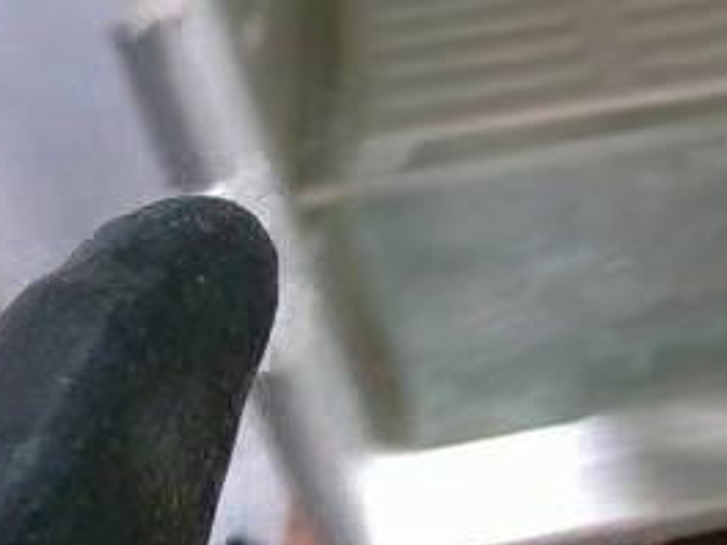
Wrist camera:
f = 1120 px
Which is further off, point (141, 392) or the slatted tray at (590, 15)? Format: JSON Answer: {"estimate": "slatted tray at (590, 15)"}
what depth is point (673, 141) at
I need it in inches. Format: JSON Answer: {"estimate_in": 23.5}
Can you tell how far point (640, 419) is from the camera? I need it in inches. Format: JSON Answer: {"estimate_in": 29.1}
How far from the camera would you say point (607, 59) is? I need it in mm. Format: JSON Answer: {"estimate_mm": 632}
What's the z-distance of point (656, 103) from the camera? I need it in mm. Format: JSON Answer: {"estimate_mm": 593}
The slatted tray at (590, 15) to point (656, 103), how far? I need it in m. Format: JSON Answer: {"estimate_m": 0.111}
